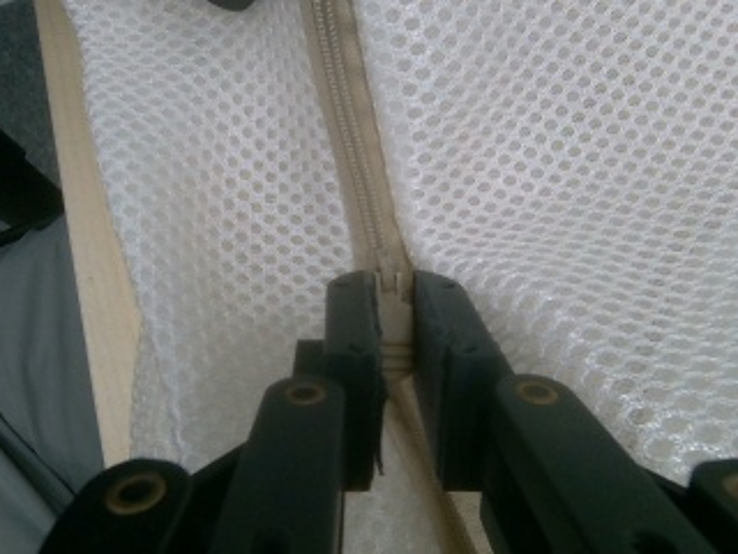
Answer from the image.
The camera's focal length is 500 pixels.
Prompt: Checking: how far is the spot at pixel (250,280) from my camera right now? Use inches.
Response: approx. 3.9 inches

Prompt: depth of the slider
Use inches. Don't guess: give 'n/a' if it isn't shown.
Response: approx. 3.7 inches

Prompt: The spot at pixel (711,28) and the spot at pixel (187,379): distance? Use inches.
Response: approx. 6.1 inches

